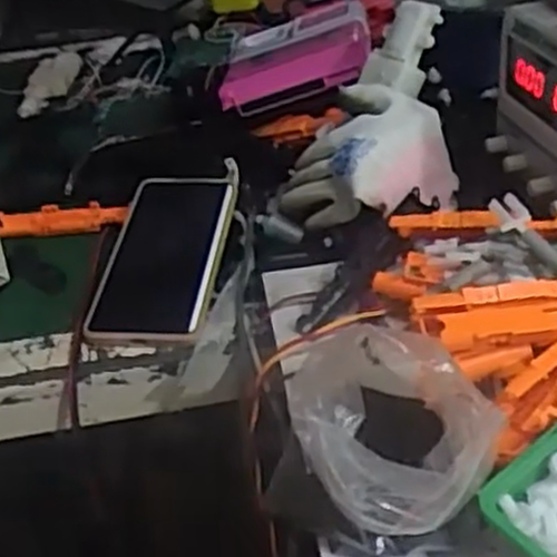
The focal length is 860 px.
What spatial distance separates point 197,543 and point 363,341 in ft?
1.994

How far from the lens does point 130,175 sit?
0.681 meters

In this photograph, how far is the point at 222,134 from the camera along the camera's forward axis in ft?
2.354

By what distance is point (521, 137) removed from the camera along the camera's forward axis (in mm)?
548

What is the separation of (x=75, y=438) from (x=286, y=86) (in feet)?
1.314

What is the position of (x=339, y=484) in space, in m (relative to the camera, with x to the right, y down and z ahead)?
(0.027, 0.092, 0.388)

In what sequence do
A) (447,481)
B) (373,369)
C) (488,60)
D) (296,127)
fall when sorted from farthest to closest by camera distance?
(296,127) > (488,60) > (373,369) > (447,481)

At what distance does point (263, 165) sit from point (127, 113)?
17.4 centimetres

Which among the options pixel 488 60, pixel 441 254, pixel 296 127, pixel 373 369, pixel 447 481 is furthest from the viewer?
pixel 296 127

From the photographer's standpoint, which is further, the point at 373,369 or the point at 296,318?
the point at 296,318

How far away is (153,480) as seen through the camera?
2.901 feet

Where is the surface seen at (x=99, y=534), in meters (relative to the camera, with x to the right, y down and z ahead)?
(-0.199, 0.284, 0.973)

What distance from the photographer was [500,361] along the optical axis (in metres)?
0.460

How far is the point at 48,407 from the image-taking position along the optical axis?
21.69 inches

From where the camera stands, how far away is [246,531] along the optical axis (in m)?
0.922

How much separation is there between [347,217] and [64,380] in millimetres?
212

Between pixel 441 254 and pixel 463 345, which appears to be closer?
pixel 463 345

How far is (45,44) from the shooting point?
0.939m

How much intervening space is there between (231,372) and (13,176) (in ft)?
1.032

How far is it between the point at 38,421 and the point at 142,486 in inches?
14.18

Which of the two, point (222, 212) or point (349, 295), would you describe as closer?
point (349, 295)

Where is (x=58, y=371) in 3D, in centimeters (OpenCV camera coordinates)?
(-13.8, 5.8, 54.7)

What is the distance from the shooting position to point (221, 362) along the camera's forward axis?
55.0 cm
